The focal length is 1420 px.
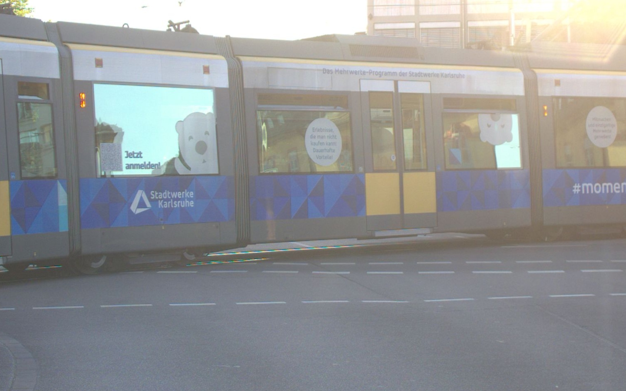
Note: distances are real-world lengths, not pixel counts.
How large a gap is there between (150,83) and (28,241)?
10.0ft

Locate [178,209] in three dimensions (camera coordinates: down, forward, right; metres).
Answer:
(0.18, 19.34, -1.84)

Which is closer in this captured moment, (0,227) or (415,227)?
(0,227)

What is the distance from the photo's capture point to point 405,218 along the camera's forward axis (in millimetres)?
22362

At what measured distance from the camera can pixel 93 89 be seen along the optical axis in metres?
21.3

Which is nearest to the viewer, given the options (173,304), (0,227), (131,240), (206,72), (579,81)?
(173,304)

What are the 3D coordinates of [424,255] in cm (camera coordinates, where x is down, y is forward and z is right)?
(93, 2233, 175)

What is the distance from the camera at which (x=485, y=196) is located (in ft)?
77.2

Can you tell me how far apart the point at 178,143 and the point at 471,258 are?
15.8ft

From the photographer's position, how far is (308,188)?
2107 cm

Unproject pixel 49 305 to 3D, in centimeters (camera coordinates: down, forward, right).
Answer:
(115, 1497, -279)

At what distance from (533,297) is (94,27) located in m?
6.86

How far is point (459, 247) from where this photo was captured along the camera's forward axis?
24.2 metres

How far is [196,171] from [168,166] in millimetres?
469

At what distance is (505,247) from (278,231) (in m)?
5.01

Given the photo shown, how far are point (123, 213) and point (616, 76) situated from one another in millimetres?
10767

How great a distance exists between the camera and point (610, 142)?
25251mm

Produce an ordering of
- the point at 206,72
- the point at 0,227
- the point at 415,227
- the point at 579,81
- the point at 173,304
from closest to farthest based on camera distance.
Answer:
the point at 173,304, the point at 0,227, the point at 206,72, the point at 415,227, the point at 579,81

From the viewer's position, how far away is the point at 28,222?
17.1 m

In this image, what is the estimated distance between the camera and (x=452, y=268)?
19770mm

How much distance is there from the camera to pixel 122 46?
18.9 metres

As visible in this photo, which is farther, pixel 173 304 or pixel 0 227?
pixel 0 227

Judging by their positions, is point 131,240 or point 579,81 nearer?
point 131,240
